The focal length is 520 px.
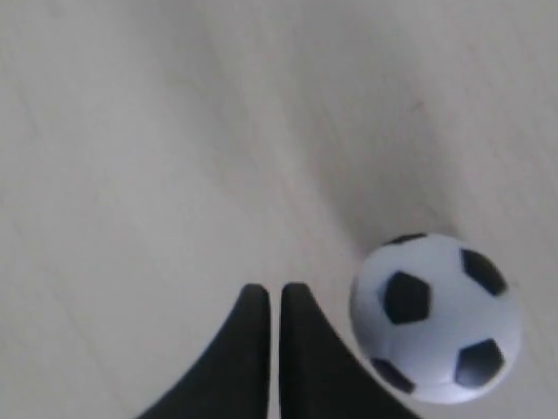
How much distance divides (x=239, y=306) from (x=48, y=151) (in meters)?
0.08

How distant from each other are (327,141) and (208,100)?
32 mm

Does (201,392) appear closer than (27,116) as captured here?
Yes

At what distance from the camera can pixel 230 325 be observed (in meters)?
0.10

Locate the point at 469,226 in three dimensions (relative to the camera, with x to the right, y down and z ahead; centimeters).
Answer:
(4.4, 0.4, 12.2)

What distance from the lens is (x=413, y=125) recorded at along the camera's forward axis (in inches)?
4.74

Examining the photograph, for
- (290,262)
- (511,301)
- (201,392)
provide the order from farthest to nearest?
(290,262)
(511,301)
(201,392)

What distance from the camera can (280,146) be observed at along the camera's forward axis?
0.13 m

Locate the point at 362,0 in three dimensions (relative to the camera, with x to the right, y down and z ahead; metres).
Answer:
(0.019, -0.048, 0.117)

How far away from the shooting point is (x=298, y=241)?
0.13 m

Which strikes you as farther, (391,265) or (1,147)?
(1,147)

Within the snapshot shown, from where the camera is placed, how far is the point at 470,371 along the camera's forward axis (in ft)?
0.32

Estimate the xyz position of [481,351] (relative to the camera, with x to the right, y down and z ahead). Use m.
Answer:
(0.036, 0.025, 0.096)

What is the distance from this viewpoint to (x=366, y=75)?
121 millimetres

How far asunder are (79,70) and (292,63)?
0.06m

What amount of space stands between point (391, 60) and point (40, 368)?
138mm

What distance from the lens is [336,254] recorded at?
13.2 centimetres

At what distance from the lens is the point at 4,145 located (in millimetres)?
150

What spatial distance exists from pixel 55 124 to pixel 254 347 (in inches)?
3.68

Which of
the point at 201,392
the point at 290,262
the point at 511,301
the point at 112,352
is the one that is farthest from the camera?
the point at 112,352

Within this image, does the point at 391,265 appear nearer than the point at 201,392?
No

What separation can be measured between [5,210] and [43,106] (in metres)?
0.03

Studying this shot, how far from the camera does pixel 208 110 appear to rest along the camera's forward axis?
0.13 meters
